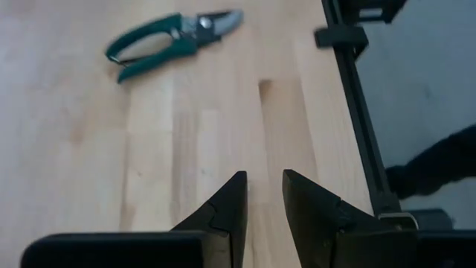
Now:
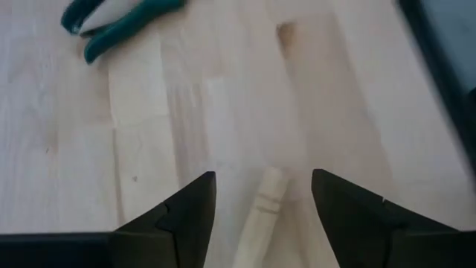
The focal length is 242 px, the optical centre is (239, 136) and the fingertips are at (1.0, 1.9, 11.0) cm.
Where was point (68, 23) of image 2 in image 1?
[109, 53]
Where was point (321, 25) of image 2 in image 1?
[290, 86]
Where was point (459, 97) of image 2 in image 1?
[370, 146]
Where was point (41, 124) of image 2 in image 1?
[70, 123]
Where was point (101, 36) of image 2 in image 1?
[132, 67]
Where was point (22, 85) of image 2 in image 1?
[61, 91]
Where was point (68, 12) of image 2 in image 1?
[111, 46]
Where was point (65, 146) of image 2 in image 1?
[87, 143]
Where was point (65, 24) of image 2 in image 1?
[106, 54]
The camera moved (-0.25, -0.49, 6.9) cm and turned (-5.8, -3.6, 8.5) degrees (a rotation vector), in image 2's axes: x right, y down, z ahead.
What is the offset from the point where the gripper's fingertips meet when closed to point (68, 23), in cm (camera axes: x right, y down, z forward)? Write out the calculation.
In image 1: (109, 53)
Lens distortion: small
Without the rotation = (109, 53) rotated by (5.8, 3.6, -8.5) degrees = (111, 47)
Parallax in x = 111 − 68 = 43 px
Pixels from centre = 111 − 239 = -128 px
Depth = (focal length × move right − pixels from centre × move ahead) / parallax = (242 × (-0.25) − (-128) × 6.9) / 43 = (-60.5 − (-883.2)) / 43 = 822.7 / 43 = 19.1 cm
Right of the camera ≈ -13.8 cm
Down from the camera ≈ -9.0 cm
From the fingertips = (right, down, depth) − fingertips = (-13.8, -9.0, 19.1) − (1.0, 1.9, 11.0) = (-14.8, -10.9, 8.1) cm
Is that point where the fingertips would close? no
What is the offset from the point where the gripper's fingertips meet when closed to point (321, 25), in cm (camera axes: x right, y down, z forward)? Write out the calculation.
In image 1: (290, 86)
Lens distortion: small
Without the rotation = (290, 86) rotated by (5.8, 3.6, -8.5) degrees = (298, 50)
Parallax in y = 50 − 25 = 25 px
Pixels from centre = 50 − 136 = -86 px
Depth = (focal length × move down − pixels from centre × move ahead) / parallax = (242 × (-0.49) − (-86) × 6.9) / 25 = (-118.58 − (-593.4)) / 25 = 474.82 / 25 = 19.0 cm
Right of the camera = (x − centre x) × depth / focal length = (321 − 239) × 19.0 / 242 = 6.4 cm
Down from the camera = (y − centre y) × depth / focal length = (25 − 136) × 19.0 / 242 = -8.7 cm
From the fingertips = (right, down, depth) − fingertips = (6.4, -8.7, 19.0) − (1.0, 1.9, 11.0) = (5.4, -10.6, 8.0) cm
Is that point where the fingertips would close? no
